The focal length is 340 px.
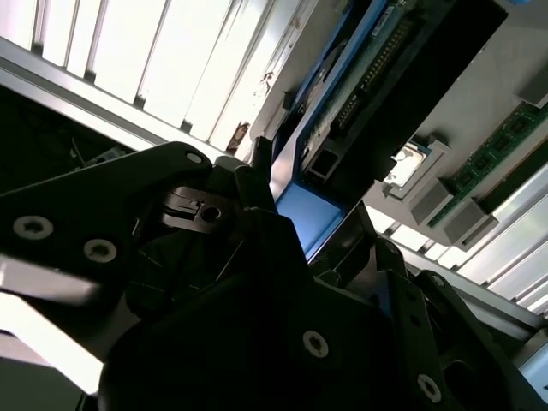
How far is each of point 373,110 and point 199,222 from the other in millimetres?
63

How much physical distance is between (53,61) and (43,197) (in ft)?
0.78

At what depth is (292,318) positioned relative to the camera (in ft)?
0.22

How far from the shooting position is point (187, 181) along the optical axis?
0.332ft

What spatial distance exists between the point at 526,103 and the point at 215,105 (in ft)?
0.72

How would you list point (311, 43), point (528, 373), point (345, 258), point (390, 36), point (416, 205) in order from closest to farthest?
point (390, 36) < point (345, 258) < point (311, 43) < point (416, 205) < point (528, 373)

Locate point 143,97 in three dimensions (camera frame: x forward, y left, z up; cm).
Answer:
(26.0, 10.0, 8.2)

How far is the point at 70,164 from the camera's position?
1.23 m

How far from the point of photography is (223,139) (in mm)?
274

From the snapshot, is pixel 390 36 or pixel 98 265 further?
pixel 390 36

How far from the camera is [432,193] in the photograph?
0.27 m

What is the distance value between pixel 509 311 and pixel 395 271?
0.32 meters

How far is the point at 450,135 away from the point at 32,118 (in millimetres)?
1336

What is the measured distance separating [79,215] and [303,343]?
0.05 m

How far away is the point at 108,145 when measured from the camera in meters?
1.18

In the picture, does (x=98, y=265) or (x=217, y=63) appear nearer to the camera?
(x=98, y=265)

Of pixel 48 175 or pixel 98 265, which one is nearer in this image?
pixel 98 265

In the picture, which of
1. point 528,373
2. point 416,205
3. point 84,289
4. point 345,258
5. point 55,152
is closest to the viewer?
point 84,289

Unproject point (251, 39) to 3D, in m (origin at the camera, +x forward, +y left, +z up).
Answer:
(0.233, 0.015, 0.114)

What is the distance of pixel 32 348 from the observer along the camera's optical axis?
6.4 centimetres

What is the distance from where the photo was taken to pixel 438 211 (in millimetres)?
257

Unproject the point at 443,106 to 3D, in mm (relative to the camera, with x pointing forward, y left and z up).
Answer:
(239, -121, 69)

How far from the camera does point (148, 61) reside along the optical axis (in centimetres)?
24.5
